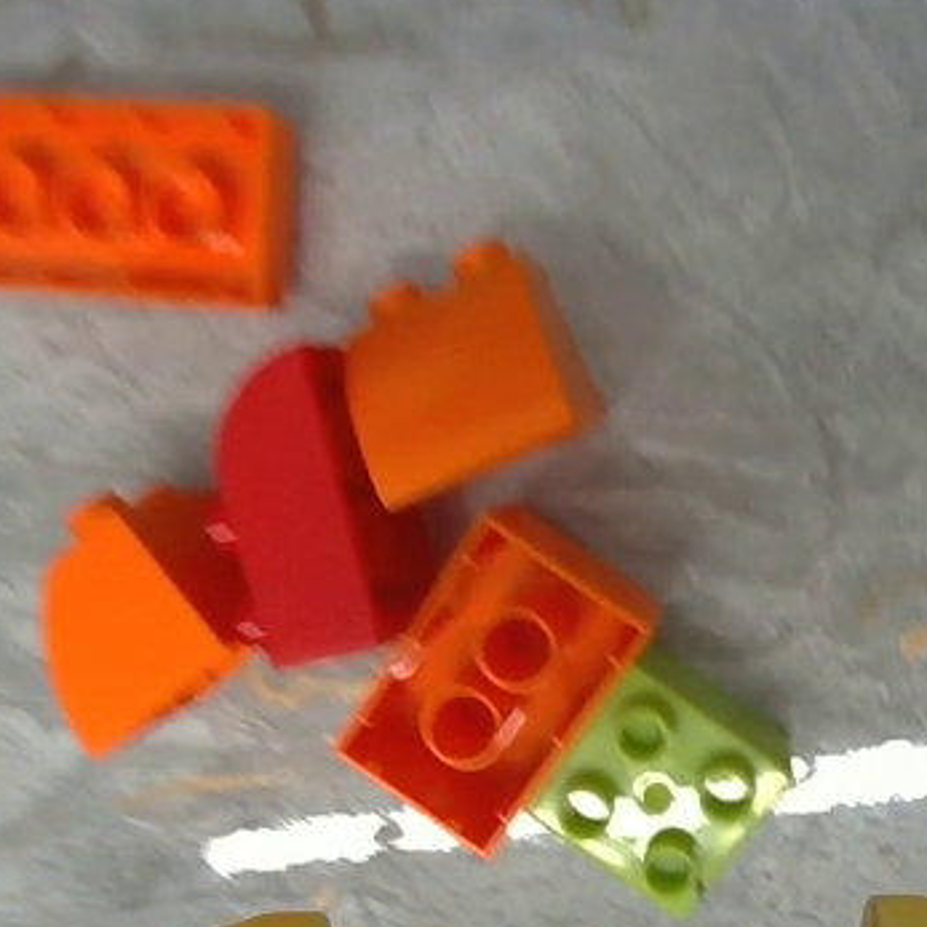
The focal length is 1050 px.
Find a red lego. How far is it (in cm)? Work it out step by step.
Pixel: (335, 570)
Edges: (270, 359), (354, 649)
Apparent size = sqrt((354 - 270)^2 + (649 - 359)^2) = 302 px
Physical size: about 4.5 cm
Depth = focal length * physical size / apparent size = 1050 * 4.5 / 302 = 15.6 cm
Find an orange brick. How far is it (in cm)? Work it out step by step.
Pixel: (140, 199)
Edges: (99, 293), (108, 99)
Apparent size = sqrt((108 - 99)^2 + (293 - 99)^2) = 194 px
Physical size: about 3.1 cm
Depth = focal length * physical size / apparent size = 1050 * 3.1 / 194 = 16.8 cm
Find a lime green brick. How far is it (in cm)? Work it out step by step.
Pixel: (679, 770)
Edges: (609, 870), (730, 697)
Apparent size = sqrt((730 - 609)^2 + (870 - 697)^2) = 211 px
Physical size: about 3.4 cm
Depth = focal length * physical size / apparent size = 1050 * 3.4 / 211 = 16.9 cm
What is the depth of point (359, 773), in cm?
19.5
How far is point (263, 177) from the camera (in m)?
0.166
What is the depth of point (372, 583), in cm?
15.7
